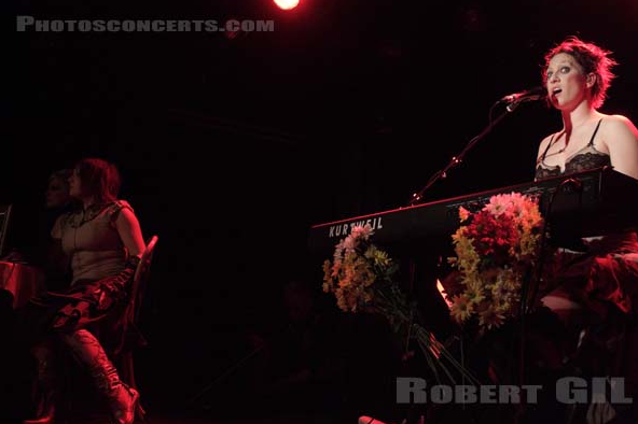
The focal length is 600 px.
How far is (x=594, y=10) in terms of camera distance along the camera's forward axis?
12.4ft

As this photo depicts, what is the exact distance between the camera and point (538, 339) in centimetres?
201

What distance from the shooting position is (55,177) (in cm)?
365

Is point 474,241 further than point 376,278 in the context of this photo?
No

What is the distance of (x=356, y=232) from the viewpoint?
203 centimetres

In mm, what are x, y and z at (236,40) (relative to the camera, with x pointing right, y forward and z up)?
(-615, 4473, 1284)

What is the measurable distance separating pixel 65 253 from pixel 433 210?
2.30 m

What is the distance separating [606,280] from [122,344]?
2.26m

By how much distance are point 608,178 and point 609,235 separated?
61 cm

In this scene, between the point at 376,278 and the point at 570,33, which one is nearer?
the point at 376,278

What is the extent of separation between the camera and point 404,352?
2006 millimetres

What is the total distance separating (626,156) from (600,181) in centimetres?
69

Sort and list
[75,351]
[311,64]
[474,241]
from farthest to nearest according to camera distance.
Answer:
[311,64] → [75,351] → [474,241]

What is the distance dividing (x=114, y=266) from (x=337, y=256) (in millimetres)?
1530

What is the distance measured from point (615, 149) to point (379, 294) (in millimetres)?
975

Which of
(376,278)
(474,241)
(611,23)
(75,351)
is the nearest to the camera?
(474,241)

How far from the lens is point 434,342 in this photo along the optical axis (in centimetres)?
192

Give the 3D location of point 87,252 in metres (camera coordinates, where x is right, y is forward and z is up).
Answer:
(-1.22, 3.15, -0.21)

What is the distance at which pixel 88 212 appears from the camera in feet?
10.6

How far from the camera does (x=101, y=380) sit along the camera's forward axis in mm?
2764

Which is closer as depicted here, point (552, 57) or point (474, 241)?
point (474, 241)

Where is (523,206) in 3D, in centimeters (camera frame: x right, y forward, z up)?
(56, 163, 2)

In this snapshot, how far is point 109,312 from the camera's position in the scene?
2.97 meters
